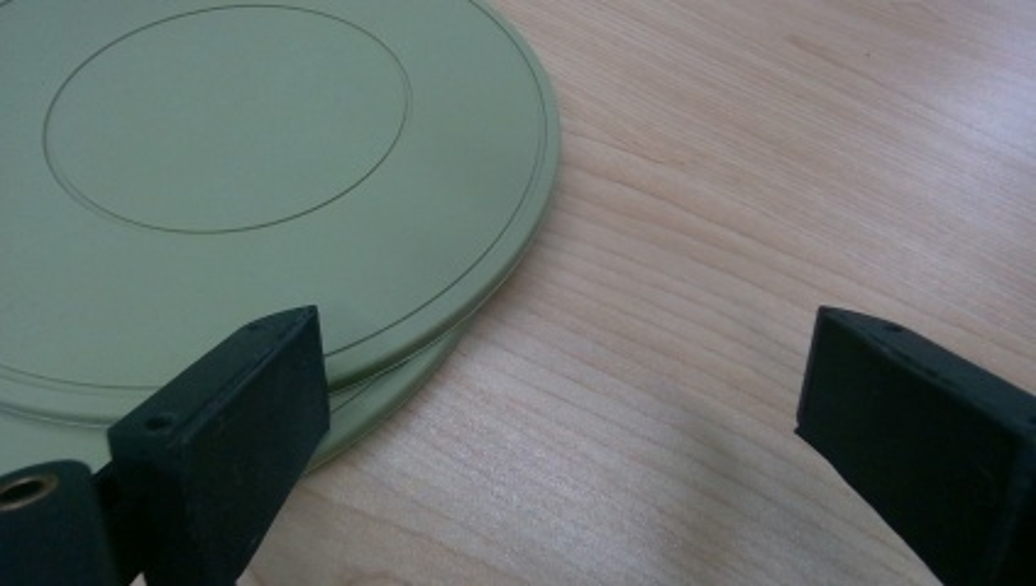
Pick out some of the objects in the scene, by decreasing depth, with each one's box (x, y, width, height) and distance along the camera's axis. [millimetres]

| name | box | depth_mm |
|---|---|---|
| green round plate | [0, 0, 560, 425] | 119 |
| green round plate | [0, 322, 467, 149] | 105 |

